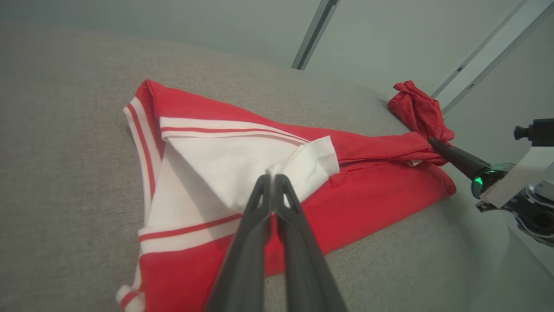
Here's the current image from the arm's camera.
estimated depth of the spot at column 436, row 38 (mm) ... 924
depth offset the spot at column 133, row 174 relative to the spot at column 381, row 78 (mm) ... -855
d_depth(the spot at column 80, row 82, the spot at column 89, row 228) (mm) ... 66
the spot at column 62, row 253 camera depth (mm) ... 113
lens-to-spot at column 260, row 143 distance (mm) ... 170
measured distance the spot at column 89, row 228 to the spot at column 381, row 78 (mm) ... 1175
